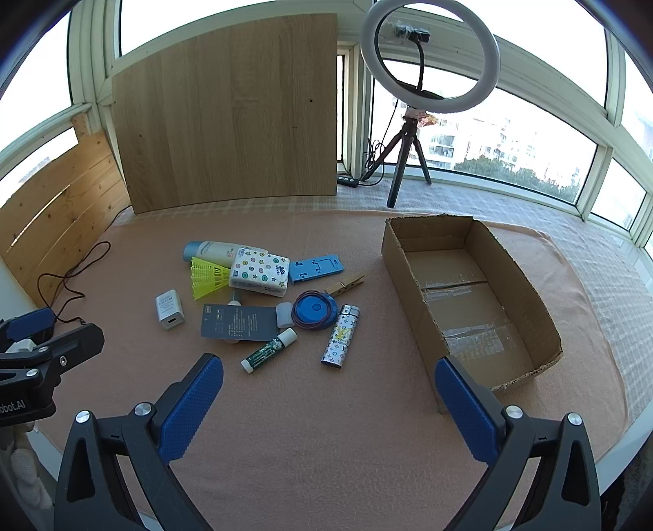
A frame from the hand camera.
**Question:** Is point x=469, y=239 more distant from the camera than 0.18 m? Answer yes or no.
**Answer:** yes

